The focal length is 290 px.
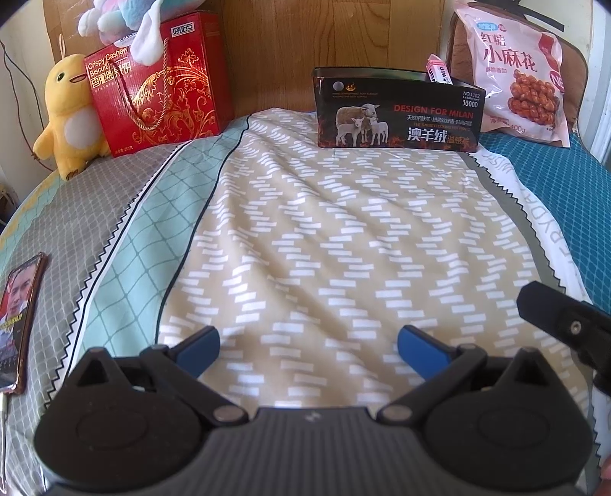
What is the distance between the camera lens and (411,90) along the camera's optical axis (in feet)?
0.82

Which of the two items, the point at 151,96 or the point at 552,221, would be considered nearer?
the point at 552,221

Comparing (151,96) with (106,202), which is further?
(151,96)

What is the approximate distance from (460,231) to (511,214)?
0.214 feet

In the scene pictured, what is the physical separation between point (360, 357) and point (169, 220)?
0.625ft

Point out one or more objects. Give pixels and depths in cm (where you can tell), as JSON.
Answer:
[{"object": "large pink snack bag", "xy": [523, 72]}, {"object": "red biscuit gift box", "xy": [156, 84], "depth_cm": 29.9}, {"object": "phone", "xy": [19, 320]}, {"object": "wooden headboard", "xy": [325, 34], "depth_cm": 34.2}, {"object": "small pink packet", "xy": [438, 72], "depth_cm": 30.5}, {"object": "yellow plush chick", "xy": [66, 114]}]

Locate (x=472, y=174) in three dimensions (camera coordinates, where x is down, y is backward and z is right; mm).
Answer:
(-88, -248, 163)

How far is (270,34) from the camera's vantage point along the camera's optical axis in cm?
34.1

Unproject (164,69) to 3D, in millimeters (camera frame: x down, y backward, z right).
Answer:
(-261, -281, -201)

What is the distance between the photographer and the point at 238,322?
0.16m

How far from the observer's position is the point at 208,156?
0.997 ft

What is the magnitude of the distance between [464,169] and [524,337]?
18.7 cm

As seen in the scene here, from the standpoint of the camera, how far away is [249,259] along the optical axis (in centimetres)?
17.9

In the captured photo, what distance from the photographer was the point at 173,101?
32.4 cm

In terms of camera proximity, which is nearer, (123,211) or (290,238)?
(290,238)

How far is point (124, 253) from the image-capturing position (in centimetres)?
19.9

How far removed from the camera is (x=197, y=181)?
0.859 ft

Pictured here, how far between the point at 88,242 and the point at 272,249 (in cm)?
19.3
